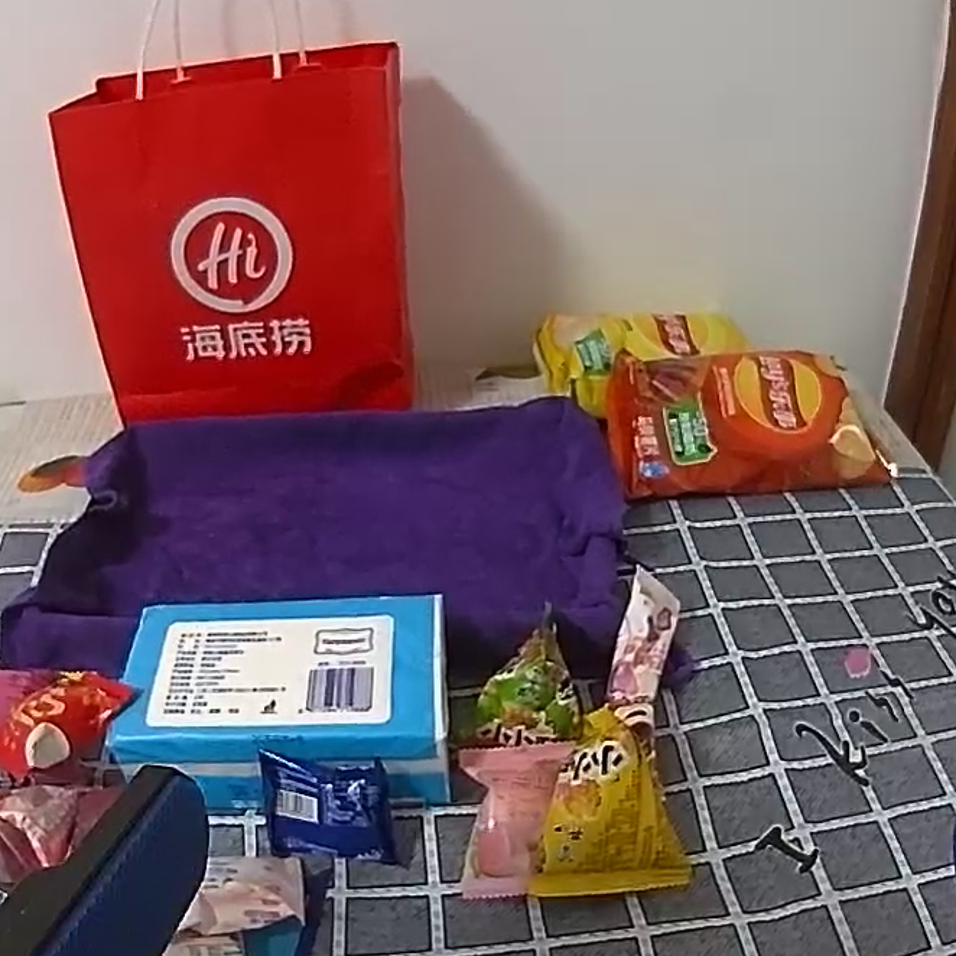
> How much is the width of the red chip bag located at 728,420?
10.0 cm.
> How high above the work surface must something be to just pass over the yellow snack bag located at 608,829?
6.3 cm.
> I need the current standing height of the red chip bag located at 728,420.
6.4 cm.
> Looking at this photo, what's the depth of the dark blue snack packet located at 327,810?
35.7 cm.
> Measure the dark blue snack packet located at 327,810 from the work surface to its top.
3.8 cm.
